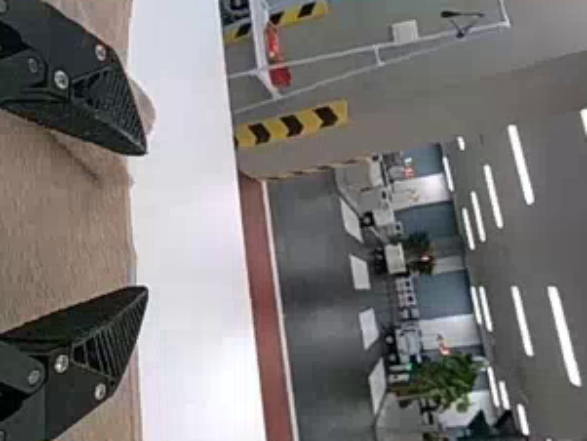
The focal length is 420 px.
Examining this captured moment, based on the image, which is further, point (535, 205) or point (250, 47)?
point (535, 205)

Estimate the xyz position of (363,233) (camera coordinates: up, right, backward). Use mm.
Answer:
(-277, 1539, -9277)

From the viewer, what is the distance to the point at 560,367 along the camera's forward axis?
605.3cm

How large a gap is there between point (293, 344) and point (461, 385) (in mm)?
6428

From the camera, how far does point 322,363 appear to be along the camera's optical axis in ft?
13.44

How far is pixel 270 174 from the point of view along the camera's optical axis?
9.712 feet

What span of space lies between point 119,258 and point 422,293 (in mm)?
15157

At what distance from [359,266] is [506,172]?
9.728ft

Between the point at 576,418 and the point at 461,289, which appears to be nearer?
the point at 576,418

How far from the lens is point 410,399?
830.8 centimetres

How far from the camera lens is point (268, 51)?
2.10 m

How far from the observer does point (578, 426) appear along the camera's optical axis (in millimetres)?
5730

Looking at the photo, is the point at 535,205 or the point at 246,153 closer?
the point at 246,153

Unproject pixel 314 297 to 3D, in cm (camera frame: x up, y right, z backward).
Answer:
(-77.9, 21.8, -428.7)

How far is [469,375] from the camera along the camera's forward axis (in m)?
8.77

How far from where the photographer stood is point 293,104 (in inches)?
89.29

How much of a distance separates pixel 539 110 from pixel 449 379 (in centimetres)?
738.7

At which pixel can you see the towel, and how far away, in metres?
[26, 221], 0.225 metres
